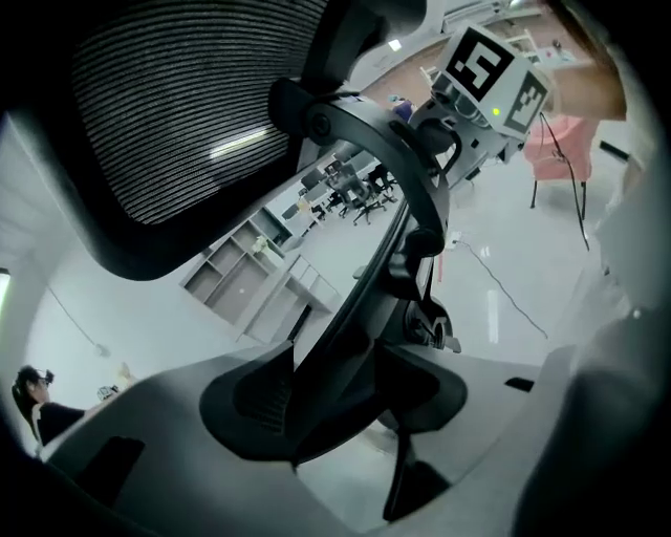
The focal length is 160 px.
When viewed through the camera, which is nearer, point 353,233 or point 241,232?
point 241,232

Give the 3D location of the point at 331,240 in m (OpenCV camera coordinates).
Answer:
(-0.091, -0.523, 3.147)

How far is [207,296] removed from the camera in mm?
1160

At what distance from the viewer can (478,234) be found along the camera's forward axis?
1113 millimetres

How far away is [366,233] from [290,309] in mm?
1622

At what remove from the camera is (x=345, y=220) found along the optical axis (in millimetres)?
3498

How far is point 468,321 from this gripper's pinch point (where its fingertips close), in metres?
1.115

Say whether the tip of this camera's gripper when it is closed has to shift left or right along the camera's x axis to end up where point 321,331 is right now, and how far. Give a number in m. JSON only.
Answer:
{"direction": "left", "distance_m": 0.167}

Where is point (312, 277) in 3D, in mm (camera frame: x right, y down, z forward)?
(-233, 107, 1560)

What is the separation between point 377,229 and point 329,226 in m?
1.858

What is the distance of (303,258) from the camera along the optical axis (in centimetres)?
149.8

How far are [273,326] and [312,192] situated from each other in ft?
9.643

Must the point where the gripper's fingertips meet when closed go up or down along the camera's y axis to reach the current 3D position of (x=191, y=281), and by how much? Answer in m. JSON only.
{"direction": "down", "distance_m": 0.075}

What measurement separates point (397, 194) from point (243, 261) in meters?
2.863

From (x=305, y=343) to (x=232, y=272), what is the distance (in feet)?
3.482

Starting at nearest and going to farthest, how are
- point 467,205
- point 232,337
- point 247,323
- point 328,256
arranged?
point 247,323
point 232,337
point 467,205
point 328,256

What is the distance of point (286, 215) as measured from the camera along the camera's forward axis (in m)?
4.448

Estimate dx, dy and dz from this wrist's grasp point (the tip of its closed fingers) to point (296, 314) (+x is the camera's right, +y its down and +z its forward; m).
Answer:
(-0.442, 0.460, 1.533)

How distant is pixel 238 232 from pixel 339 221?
8.629 feet

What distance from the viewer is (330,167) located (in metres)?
2.142

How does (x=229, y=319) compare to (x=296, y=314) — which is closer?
(x=229, y=319)

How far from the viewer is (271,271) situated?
156.6 cm

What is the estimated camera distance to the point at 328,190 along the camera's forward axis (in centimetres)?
314.5

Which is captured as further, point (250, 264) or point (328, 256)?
point (328, 256)

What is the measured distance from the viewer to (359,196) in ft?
7.969

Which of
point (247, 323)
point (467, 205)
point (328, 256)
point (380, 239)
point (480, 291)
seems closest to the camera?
point (480, 291)

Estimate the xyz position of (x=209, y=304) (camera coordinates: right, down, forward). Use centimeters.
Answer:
(-113.5, 34.0, 117.2)
